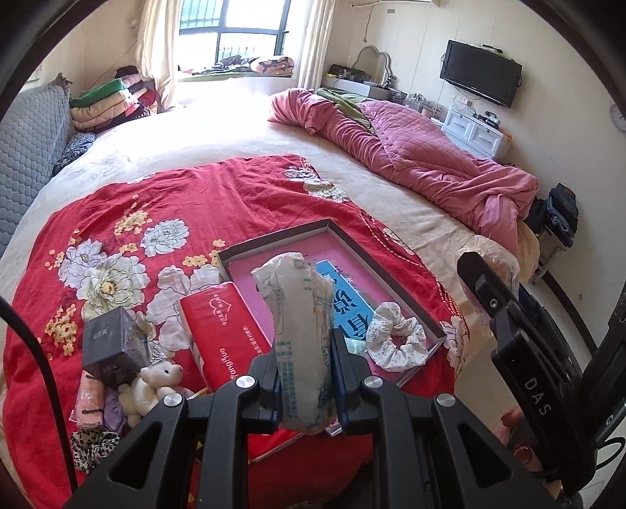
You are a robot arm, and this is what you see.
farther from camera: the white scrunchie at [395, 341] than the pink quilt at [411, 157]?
no
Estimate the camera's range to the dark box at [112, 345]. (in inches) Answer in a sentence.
The z-distance from the camera to the dark box at [112, 345] is 7.6 in.
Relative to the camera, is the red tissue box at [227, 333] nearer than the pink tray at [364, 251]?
yes
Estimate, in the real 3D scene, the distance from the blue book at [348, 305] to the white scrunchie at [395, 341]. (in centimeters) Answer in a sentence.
The actual distance between the blue book at [348, 305] and the white scrunchie at [395, 341] is close to 8.9 cm.
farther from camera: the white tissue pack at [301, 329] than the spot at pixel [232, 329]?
no
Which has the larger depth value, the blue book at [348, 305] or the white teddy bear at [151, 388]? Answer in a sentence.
Out of the blue book at [348, 305] and the white teddy bear at [151, 388], the one further from the camera is the blue book.
